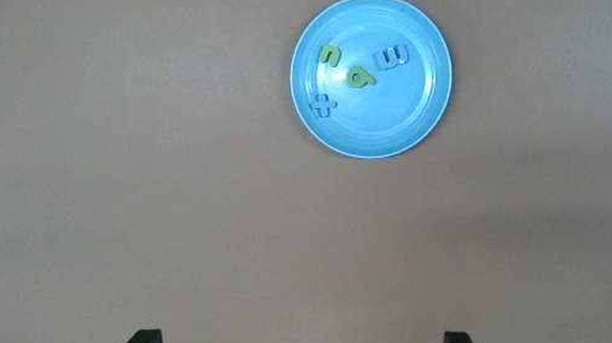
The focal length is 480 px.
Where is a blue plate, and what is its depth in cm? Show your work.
Location: (371, 66)
Opposite edges: (291, 76), (451, 76)
Size in pixels = 451 - 291 = 160 px
Actual size ≈ 19.9 cm
Distance from the camera = focal length * actual size / size in pixels = 480 * 19.9 / 160 = 59.7 cm
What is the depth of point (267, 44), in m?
0.613
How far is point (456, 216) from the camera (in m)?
0.626
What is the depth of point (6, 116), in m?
0.658
